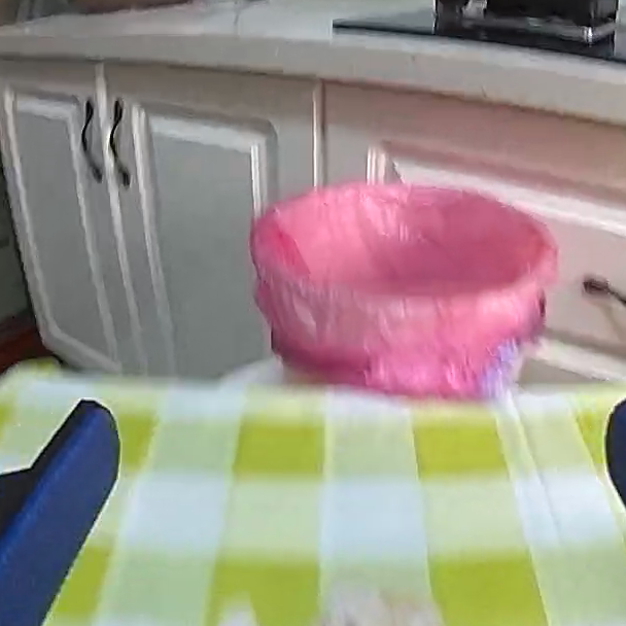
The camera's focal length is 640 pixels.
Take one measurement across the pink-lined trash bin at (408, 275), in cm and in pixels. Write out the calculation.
Actual span ~ 20.7 cm
Edge pixels: (258, 281), (543, 299)
Span in pixels = sqrt((543 - 258)**2 + (299 - 281)**2) = 286 px
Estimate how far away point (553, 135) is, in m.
0.558
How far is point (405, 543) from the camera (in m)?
0.315
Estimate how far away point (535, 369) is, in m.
0.663
